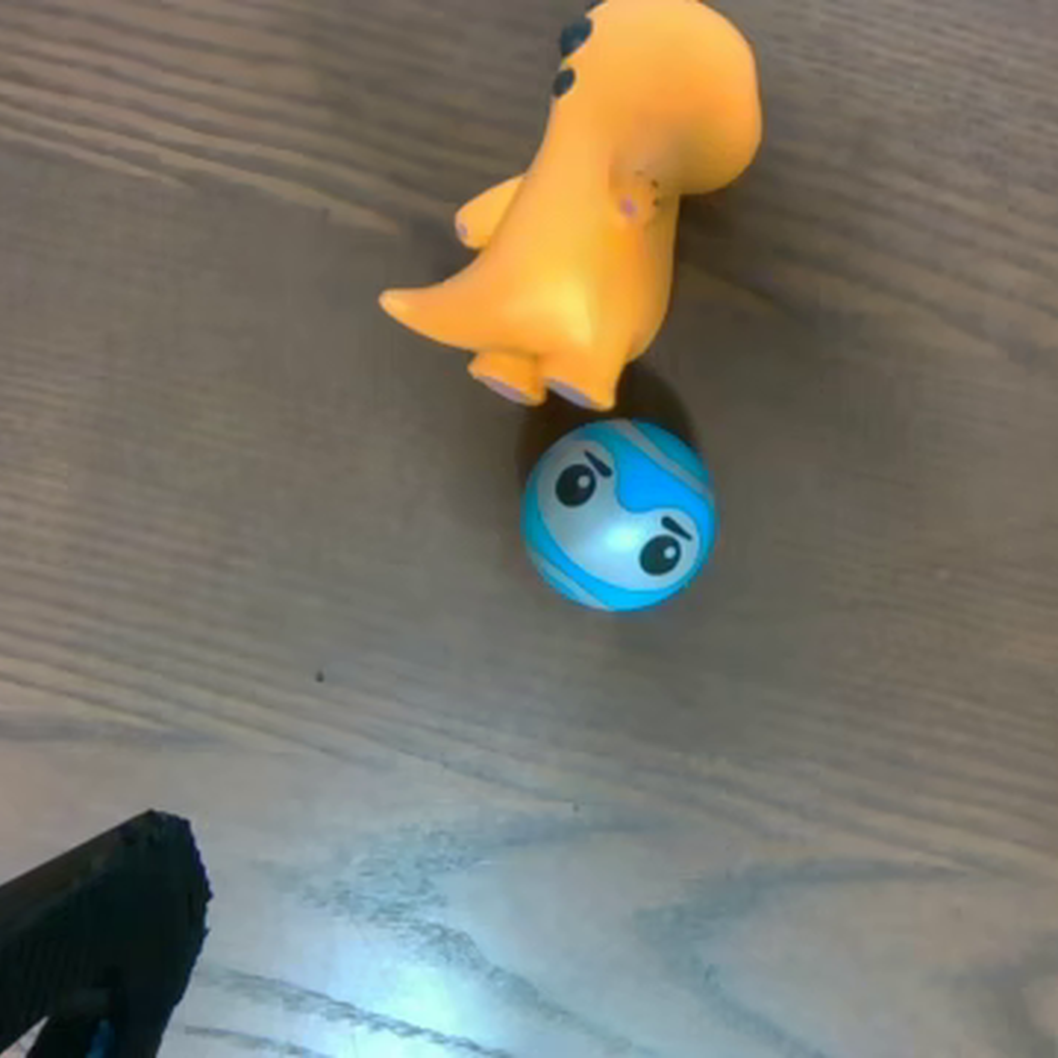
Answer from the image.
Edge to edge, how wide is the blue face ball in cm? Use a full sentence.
The real-world width of the blue face ball is close to 5.5 centimeters.
